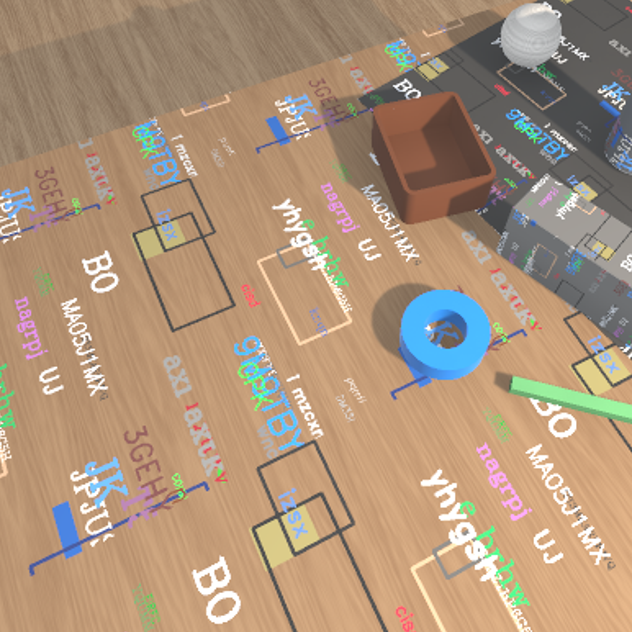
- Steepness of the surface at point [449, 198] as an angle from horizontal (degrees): 90 degrees
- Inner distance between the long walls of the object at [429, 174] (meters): 0.070 m
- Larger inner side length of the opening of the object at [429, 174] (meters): 0.091 m
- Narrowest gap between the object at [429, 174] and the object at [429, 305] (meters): 0.074 m
